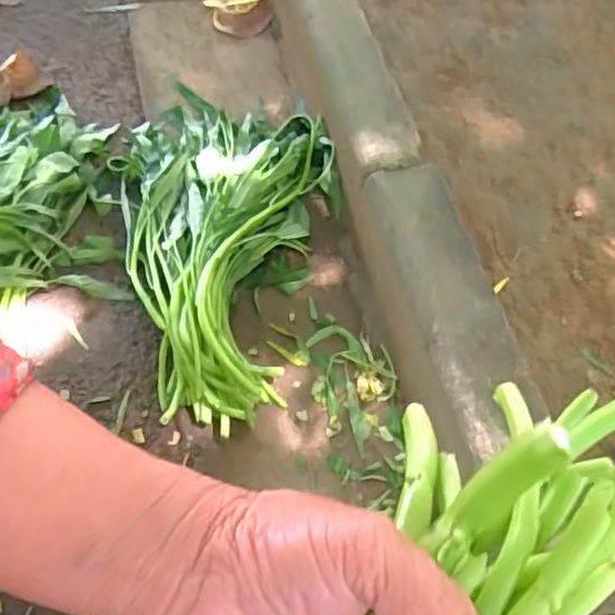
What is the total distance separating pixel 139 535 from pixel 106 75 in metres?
0.936

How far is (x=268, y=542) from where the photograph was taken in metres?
0.201

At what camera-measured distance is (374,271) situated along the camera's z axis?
77.8 cm

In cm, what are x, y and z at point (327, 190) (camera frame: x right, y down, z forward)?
(2.7, -16.1, 88.8)

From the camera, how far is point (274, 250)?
0.826m

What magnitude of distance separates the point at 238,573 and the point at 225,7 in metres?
1.040

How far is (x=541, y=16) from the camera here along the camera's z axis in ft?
3.199

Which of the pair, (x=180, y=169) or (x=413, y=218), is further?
(x=180, y=169)

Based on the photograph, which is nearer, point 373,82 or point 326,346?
point 326,346

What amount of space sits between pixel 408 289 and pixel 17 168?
517 millimetres

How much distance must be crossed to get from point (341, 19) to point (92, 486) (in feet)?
2.735

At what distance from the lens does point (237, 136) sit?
2.951 feet

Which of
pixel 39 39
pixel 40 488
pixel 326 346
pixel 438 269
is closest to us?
pixel 40 488

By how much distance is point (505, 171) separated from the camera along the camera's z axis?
2.678 feet

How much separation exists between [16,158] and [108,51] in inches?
11.58

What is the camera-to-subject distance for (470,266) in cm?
70.0

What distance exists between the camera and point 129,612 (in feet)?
0.682

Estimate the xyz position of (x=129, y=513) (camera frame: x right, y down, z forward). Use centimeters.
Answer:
(-5.8, 6.7, 20.8)

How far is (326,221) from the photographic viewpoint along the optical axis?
0.873 m

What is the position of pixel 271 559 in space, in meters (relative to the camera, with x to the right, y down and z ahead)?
(-0.011, 0.077, 0.197)

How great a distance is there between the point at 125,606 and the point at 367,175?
62.4 centimetres

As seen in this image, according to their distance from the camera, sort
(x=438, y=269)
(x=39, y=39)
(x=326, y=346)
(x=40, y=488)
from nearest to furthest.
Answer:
(x=40, y=488) → (x=438, y=269) → (x=326, y=346) → (x=39, y=39)

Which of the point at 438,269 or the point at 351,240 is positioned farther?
the point at 351,240
